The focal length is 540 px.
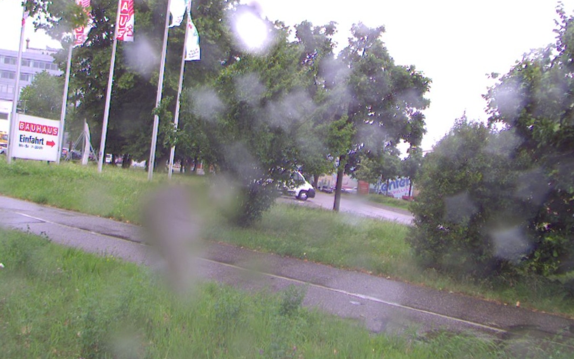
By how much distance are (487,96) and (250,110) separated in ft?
16.5

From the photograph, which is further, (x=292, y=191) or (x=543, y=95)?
(x=292, y=191)

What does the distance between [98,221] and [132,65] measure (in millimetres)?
35970

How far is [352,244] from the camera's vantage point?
11.7 meters

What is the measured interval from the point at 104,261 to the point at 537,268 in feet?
25.2

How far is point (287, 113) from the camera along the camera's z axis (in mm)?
13762

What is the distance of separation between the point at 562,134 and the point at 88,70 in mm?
49522

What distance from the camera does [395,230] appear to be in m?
14.2

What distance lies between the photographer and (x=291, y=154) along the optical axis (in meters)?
13.2

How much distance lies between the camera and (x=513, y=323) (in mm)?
7067

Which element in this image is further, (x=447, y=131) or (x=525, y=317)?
(x=447, y=131)

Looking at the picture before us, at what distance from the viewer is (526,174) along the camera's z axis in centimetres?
903

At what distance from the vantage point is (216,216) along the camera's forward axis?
15631mm

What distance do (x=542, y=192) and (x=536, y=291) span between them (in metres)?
1.80

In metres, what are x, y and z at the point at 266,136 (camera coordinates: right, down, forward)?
(-0.47, -0.95, 12.44)

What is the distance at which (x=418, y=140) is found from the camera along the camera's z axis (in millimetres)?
20392

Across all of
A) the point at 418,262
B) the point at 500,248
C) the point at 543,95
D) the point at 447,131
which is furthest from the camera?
the point at 447,131

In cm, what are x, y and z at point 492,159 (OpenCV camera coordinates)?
(350, -32, 918)

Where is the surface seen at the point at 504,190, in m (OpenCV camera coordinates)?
(3.78, 0.20, 9.35)

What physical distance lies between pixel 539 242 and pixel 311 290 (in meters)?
4.44

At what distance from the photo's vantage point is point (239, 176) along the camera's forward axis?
1294cm

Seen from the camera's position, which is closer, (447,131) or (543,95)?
(543,95)

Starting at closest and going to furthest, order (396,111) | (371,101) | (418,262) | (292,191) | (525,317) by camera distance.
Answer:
1. (525,317)
2. (418,262)
3. (292,191)
4. (396,111)
5. (371,101)
